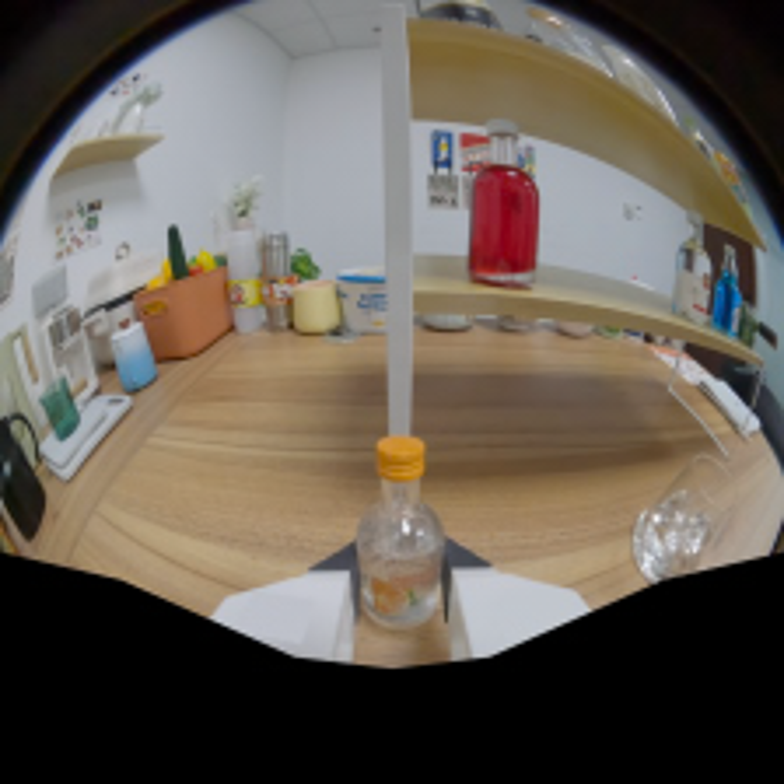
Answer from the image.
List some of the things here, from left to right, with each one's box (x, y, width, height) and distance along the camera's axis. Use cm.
- orange storage basket: [133, 266, 101, 94], 44.7 cm
- white plastic container: [228, 228, 38, 104], 54.7 cm
- yellow ceramic canister: [294, 280, 46, 56], 52.6 cm
- white plastic container: [336, 266, 52, 66], 49.2 cm
- red glass bottle: [469, 119, 70, 168], 11.8 cm

